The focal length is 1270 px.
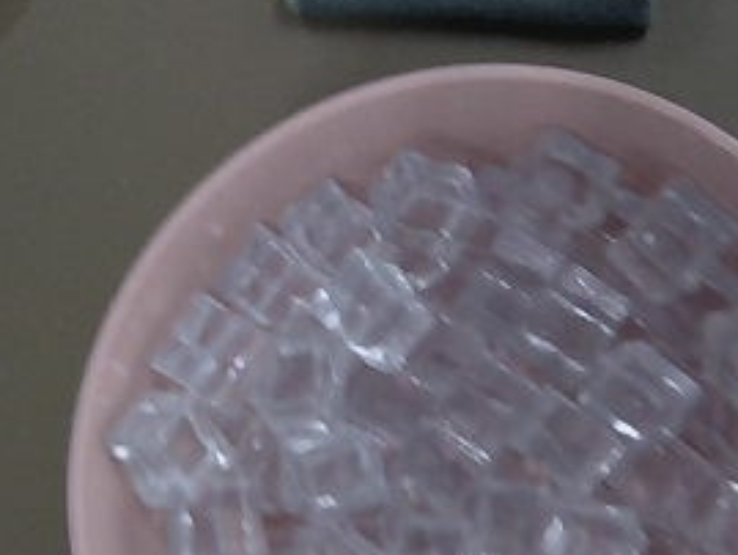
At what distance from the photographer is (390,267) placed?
34.5 centimetres

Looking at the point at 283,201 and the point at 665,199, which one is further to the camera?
the point at 283,201

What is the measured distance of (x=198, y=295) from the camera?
1.122 ft

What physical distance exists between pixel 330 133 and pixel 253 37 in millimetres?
121

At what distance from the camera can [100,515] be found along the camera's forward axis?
0.321m

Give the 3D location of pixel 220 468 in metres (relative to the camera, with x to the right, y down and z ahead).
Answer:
(-0.040, 0.052, 0.342)

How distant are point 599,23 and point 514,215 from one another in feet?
0.316

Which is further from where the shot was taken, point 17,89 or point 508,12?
point 17,89

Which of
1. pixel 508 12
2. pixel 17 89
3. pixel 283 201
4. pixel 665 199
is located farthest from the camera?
pixel 17 89

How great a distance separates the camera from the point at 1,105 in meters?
0.456

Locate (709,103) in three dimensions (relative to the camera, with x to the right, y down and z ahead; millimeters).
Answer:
(107, -55, 399)

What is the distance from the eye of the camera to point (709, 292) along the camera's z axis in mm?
320

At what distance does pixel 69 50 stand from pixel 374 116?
168mm

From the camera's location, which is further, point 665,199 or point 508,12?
point 508,12

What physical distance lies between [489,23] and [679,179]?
12.4 centimetres

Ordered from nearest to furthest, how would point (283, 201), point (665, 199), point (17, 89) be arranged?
point (665, 199) → point (283, 201) → point (17, 89)

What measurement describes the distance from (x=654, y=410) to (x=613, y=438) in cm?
1.3

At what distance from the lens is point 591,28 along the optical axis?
413mm

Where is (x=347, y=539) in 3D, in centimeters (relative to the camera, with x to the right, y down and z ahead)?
(-0.6, 7.2, 34.6)

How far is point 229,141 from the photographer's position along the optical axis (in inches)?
17.09

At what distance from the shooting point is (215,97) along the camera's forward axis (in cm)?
43.9

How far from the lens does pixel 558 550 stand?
33.6cm

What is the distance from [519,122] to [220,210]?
3.17 inches
